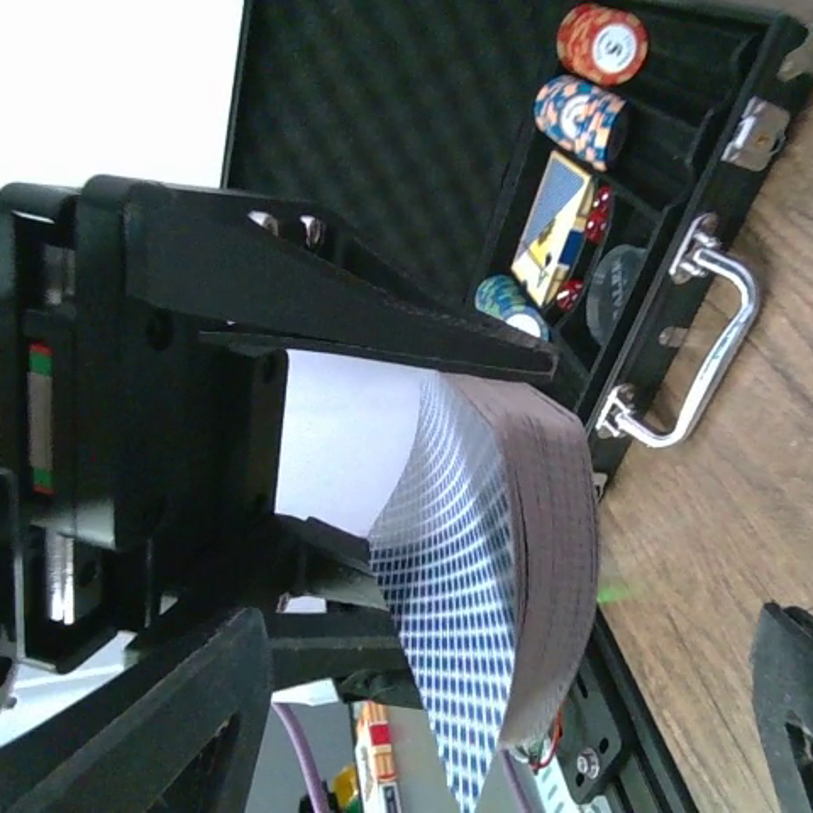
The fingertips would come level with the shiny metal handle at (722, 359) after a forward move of 8.8 inches.
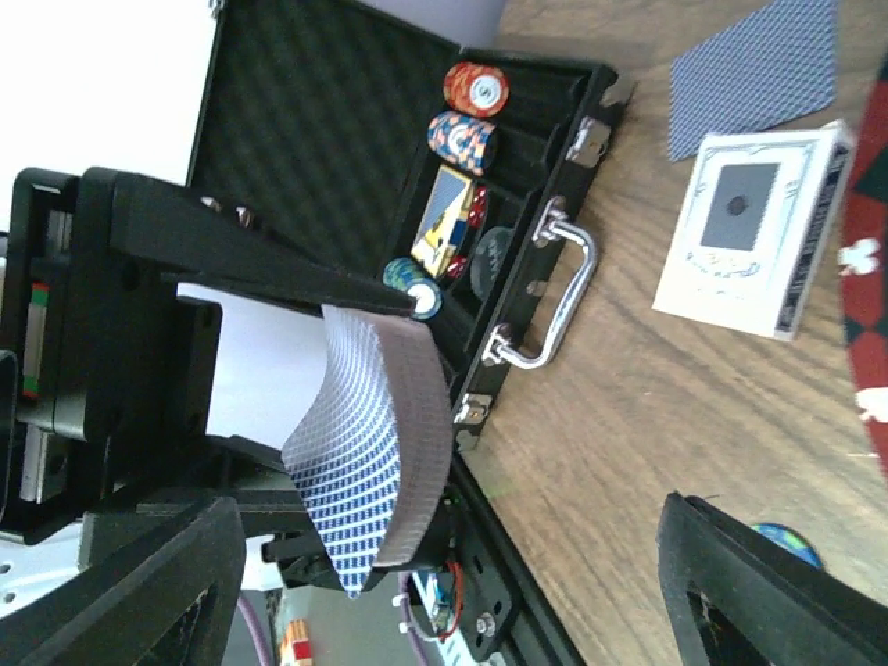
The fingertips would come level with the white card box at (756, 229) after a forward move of 6.6 inches.
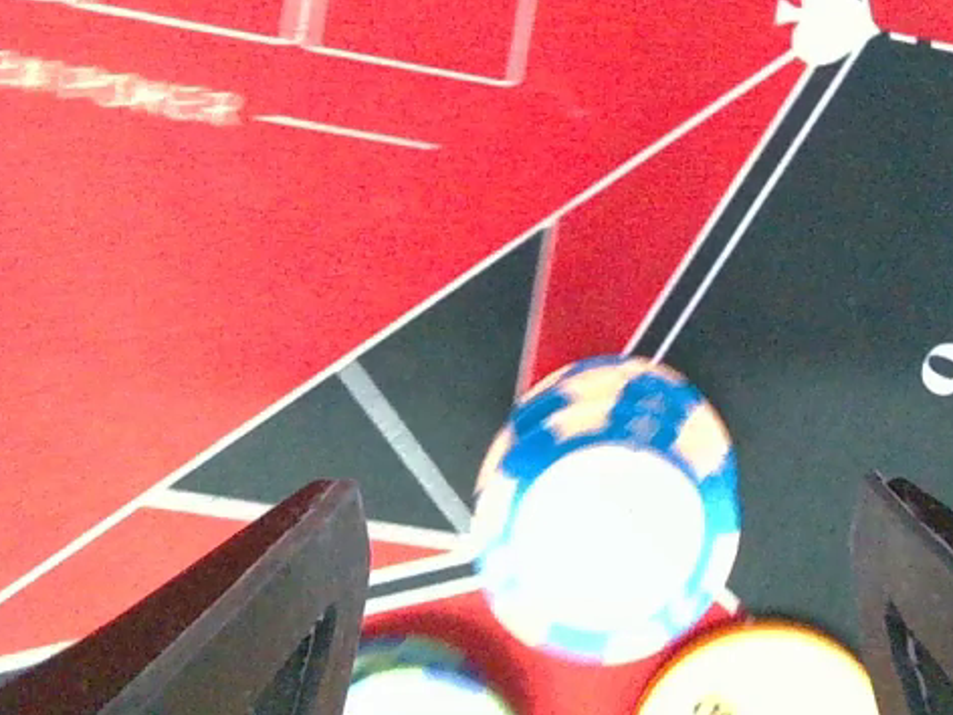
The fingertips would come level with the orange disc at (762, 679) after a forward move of 0.9 inches.
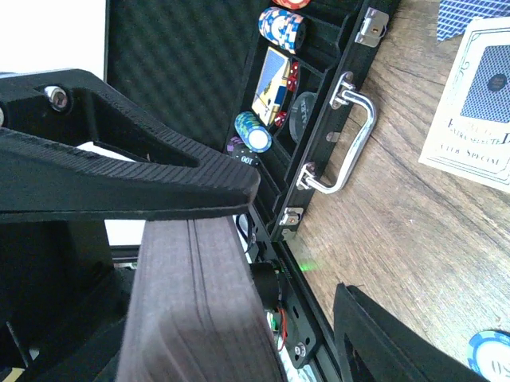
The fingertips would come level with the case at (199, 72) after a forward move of 17.0 inches.
